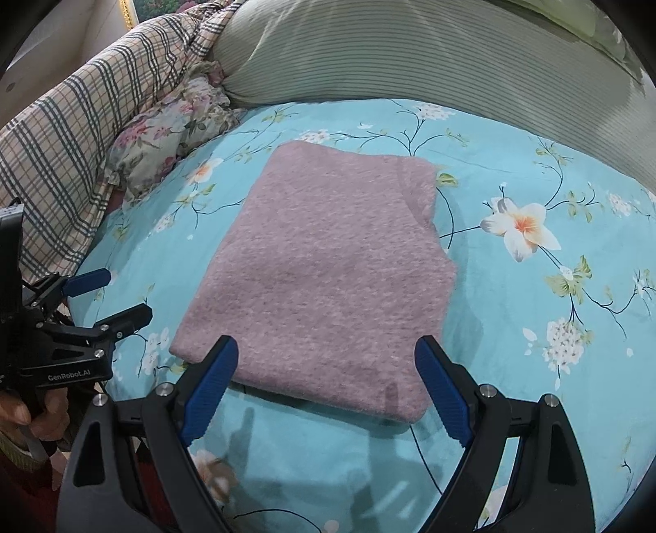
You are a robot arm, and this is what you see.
Which one is farther, camera-wise: pixel [136, 181] or pixel [268, 380]? Use a full sentence. Measured from the camera, the farther of pixel [136, 181] and pixel [268, 380] is pixel [136, 181].
How far is pixel [263, 208] beyond pixel [374, 258] as seen from the camera? Report lengths in millimeters. No need to be exact. Tell me briefly. Relative to pixel [374, 258], pixel [263, 208] is further back by 58 mm.
Which is the far one, pixel [393, 185] or pixel [210, 456]? Use a full sentence. Depth comparison of pixel [393, 185] and pixel [210, 456]: the farther is pixel [393, 185].
please estimate depth for pixel [367, 456]
Report lengths in millimeters. No need to be exact. Tell me briefly. The image puts pixel [367, 456] at a depth of 144 mm.
How much is the distance from pixel [136, 181] to pixel [393, 185]? Report lengths in millimeters. No need to be exact. Use a full sentence. The real-world distance between pixel [136, 181] and pixel [393, 185] is approximately 603 mm.
Measure the straight-line distance from pixel [374, 258] to pixel [367, 456]. Report lengths in millimeters. No need to be exact. Tell me briefly. Straight-line distance, pixel [374, 258] to pixel [367, 456]: 149 mm.
